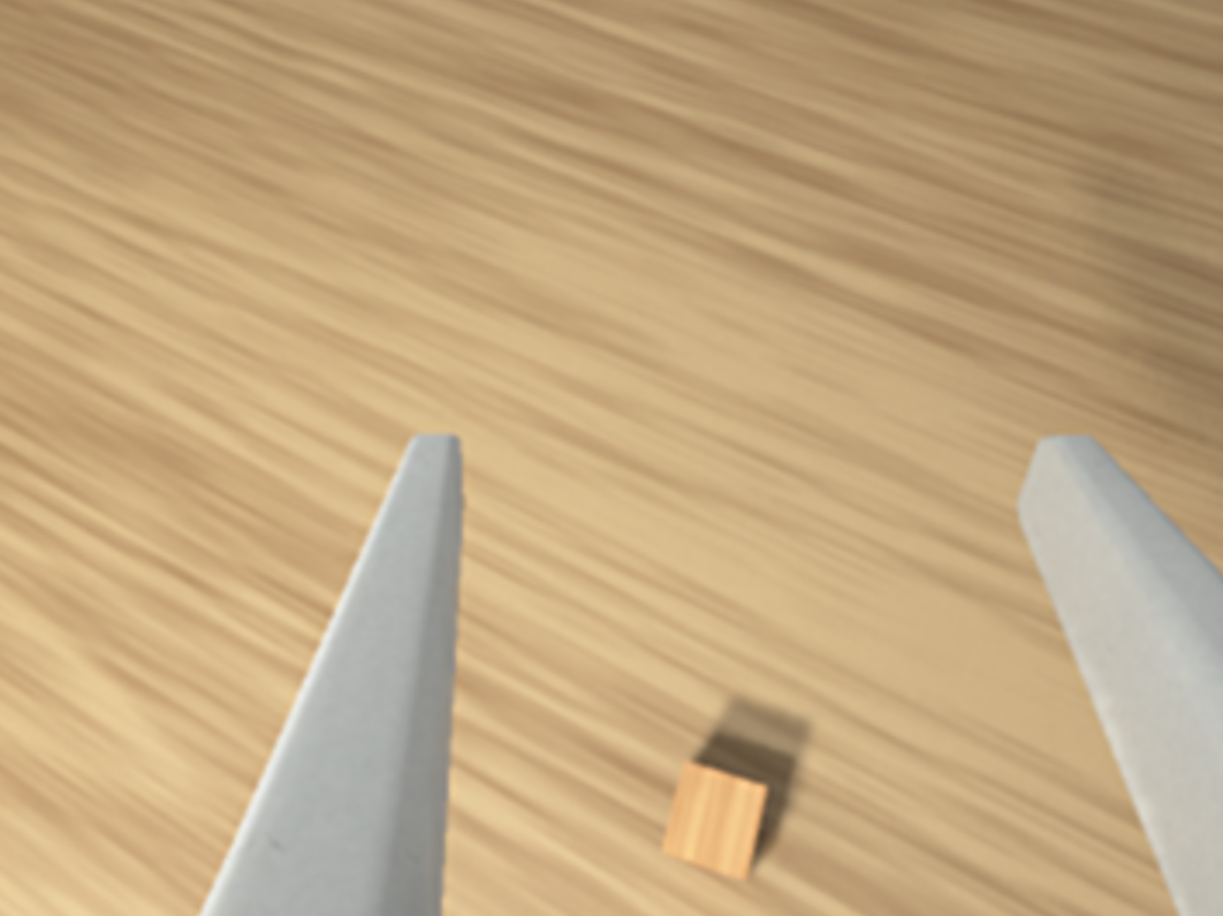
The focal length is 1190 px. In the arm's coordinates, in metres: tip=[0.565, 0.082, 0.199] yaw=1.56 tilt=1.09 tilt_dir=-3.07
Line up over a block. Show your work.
Block: at (713, 820)
Where the gripper would land if it went straight down: (736, 752)
Gap right in the image: about -0.008 m
Gap up in the image: about -0.019 m
Image right, in the arm's axes = (cos(yaw), sin(yaw)) = (cos(1.56), sin(1.56)) = (0.011, 1.000)
Image up, in the arm's axes = (-sin(yaw), cos(yaw)) = (-1.000, 0.011)
Move = gap right * image right + gap up * image up = -0.008 * (0.011, 1.000) + (-0.019) * (-1.000, 0.011) = (0.019, -0.008) m
Goal = tip + move = (0.565, 0.082) + (0.019, -0.008) = (0.584, 0.074) m
Length of the move = sqrt(0.019^2 + (-0.008)^2) = 0.021 m
Lined up before moving (within 0.02 m)? 0.021 >= 0.02, so no
